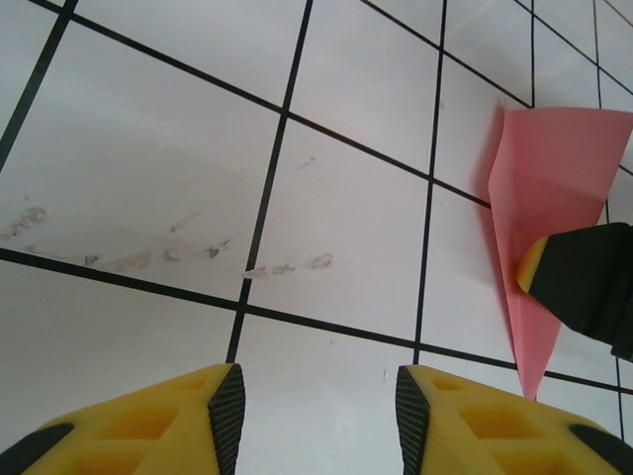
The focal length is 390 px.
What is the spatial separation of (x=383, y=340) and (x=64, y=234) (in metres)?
0.150

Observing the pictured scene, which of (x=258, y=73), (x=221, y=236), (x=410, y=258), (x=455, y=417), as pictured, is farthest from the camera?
(x=410, y=258)

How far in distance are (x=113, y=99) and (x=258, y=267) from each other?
93 millimetres

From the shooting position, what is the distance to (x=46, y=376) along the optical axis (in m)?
0.133

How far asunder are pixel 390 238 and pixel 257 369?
9.9 centimetres

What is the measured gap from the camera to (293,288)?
182mm

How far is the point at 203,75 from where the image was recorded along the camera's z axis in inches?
7.15

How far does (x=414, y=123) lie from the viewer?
0.242m

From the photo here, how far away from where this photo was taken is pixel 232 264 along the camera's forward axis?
0.171 metres

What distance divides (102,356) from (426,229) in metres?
0.175

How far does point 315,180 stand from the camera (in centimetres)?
19.9

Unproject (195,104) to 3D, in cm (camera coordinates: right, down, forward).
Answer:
(-5.4, -6.2, 17.7)

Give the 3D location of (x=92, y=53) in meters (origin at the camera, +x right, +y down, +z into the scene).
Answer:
(-0.092, -0.077, 0.160)

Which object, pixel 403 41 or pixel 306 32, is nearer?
pixel 306 32

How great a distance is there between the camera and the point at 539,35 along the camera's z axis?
0.337 m

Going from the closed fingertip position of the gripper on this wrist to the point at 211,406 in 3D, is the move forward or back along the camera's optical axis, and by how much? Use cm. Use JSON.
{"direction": "back", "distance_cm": 2.3}

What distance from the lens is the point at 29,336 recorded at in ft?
0.435

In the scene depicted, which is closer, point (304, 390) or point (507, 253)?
point (304, 390)

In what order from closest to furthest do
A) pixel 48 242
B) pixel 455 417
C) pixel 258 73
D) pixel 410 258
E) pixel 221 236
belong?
pixel 455 417
pixel 48 242
pixel 221 236
pixel 258 73
pixel 410 258

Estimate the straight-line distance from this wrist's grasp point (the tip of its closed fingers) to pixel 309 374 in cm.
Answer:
8.9

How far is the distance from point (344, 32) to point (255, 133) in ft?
0.307

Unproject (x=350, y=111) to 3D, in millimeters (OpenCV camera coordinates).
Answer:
(20, -72, 220)

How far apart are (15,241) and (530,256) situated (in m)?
0.253

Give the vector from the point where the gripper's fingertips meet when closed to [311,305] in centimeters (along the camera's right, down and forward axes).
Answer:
(-0.3, -0.3, 9.1)

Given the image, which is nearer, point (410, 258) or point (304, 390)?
point (304, 390)

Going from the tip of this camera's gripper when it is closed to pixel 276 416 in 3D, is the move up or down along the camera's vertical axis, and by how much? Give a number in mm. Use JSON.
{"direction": "down", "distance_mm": 41}

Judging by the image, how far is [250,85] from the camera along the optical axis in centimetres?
19.3
